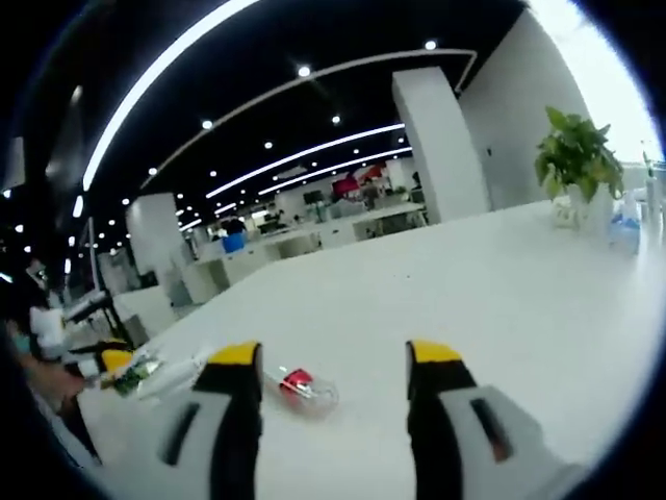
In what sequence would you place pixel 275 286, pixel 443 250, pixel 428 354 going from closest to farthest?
pixel 428 354 < pixel 443 250 < pixel 275 286

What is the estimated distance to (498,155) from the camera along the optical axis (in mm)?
2050

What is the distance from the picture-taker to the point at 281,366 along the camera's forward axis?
0.924 ft

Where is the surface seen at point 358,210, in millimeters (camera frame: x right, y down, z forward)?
(406, -612, 3553)

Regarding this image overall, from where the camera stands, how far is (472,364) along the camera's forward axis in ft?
0.588

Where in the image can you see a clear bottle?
(302, 388)

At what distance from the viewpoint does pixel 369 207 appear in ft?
11.980

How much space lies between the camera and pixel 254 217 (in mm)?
4728

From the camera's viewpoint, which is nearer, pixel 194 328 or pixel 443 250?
pixel 194 328

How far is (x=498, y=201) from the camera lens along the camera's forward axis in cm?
237.3

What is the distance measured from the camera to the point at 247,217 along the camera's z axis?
15.491ft

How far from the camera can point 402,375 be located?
0.682 ft

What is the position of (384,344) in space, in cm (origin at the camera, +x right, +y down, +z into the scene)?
(7.0, 13.4, 27.7)

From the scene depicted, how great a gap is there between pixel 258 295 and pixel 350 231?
175.6 centimetres

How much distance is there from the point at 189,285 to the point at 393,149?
500.5cm

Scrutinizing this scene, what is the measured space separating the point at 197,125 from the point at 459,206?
12.041 ft

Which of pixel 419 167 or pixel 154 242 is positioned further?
pixel 154 242

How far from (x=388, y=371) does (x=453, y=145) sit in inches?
100.66
